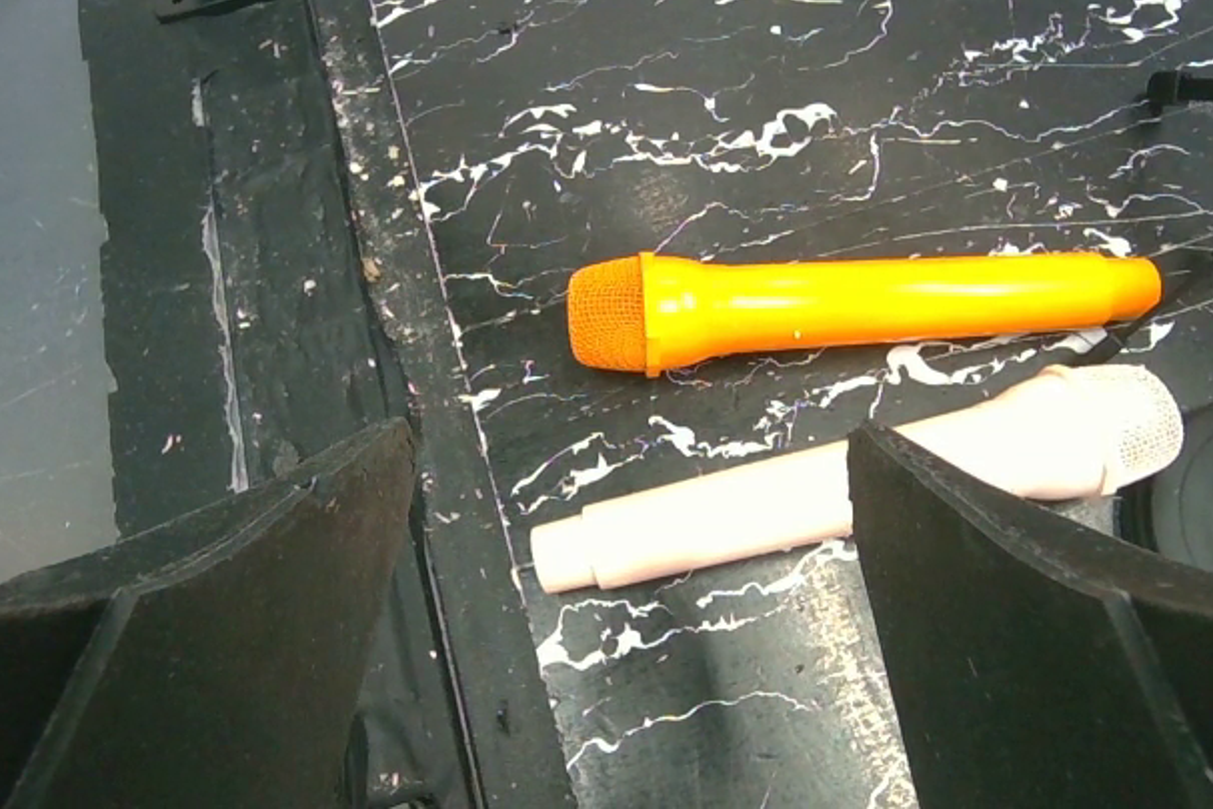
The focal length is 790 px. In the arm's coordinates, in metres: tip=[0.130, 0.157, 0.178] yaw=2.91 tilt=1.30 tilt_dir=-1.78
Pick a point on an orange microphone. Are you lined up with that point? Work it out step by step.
Orange microphone: at (647, 313)
Going straight down, the gripper lands at: (654, 561)
Gap right in the image ≈ -0.001 m
Gap up in the image ≈ 0.086 m
Image right, in the arm's axes = (cos(yaw), sin(yaw)) = (cos(2.91), sin(2.91)) = (-0.973, 0.230)
Image up, in the arm's axes = (-sin(yaw), cos(yaw)) = (-0.230, -0.973)
Move = gap right · image right + gap up · image up = -0.001 · (-0.973, 0.230) + 0.086 · (-0.230, -0.973) = (-0.019, -0.084) m
Target = tip + move = (0.130, 0.157) + (-0.019, -0.084) = (0.111, 0.073) m
Length of the move = √((-0.019)² + (-0.084)²) = 0.086 m
Lined up (within 0.02 m)? 0.086 ≥ 0.02, so no
